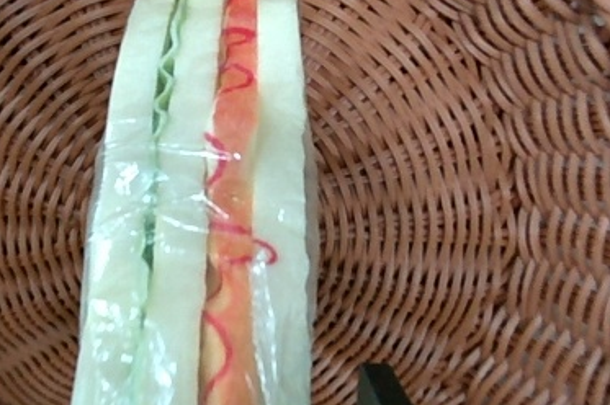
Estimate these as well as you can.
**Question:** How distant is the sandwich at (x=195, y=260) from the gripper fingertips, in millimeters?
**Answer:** 44 mm.

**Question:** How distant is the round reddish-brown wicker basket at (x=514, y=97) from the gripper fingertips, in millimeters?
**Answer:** 135 mm.

